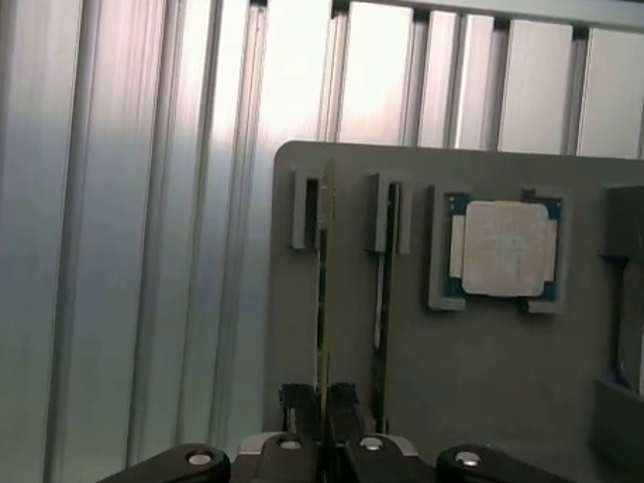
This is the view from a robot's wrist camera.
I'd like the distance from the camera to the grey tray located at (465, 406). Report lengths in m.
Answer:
Somewhere near 0.273m.
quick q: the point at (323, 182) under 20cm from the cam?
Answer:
No
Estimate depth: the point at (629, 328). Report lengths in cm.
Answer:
Maybe 26.6cm.
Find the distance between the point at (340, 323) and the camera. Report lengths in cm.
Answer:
Maybe 26.5cm.
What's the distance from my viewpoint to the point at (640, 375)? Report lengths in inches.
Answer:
About 10.1in from the camera.
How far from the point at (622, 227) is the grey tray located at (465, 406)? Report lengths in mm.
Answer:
It comes to 111mm.
